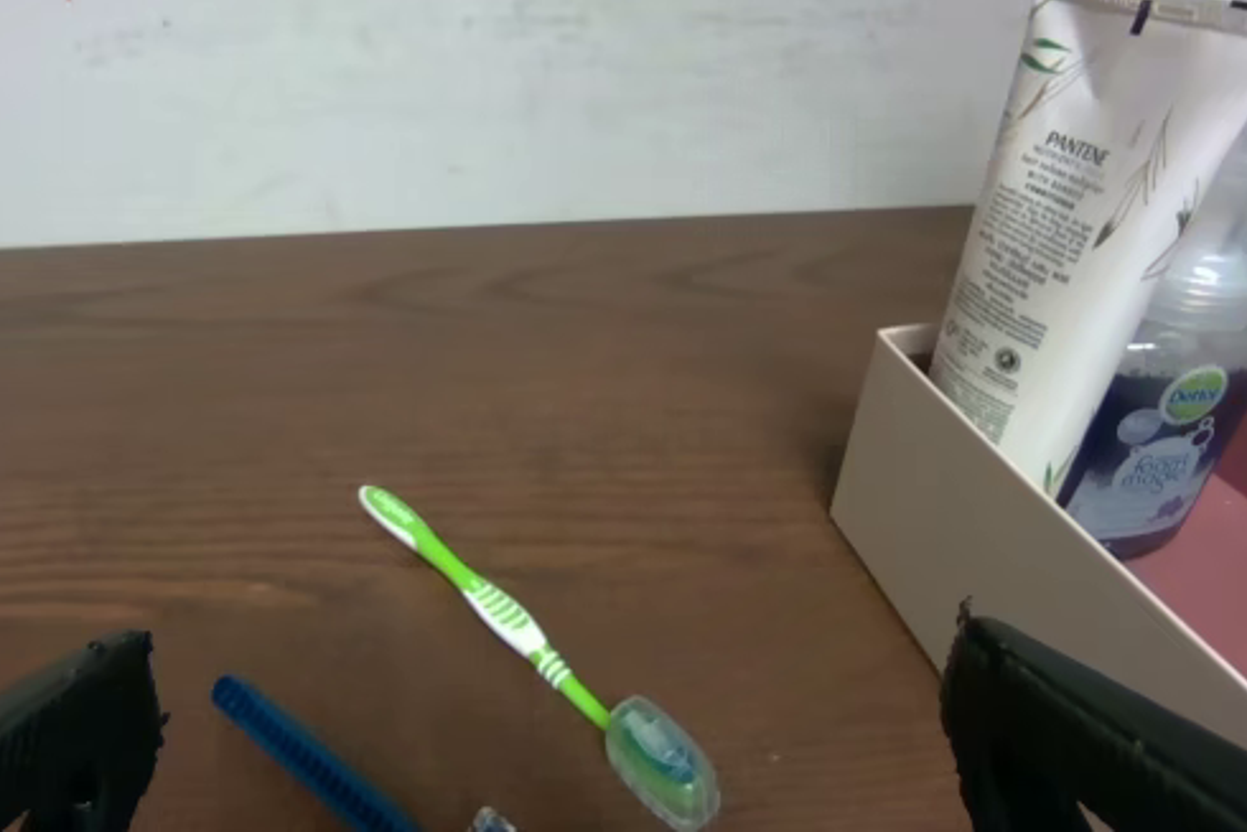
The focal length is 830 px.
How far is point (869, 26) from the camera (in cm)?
56.1
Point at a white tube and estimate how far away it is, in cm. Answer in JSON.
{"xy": [1149, 59], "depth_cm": 20.7}
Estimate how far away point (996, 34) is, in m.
0.576
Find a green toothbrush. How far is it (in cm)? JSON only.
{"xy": [657, 756], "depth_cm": 23.7}
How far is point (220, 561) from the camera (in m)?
0.330
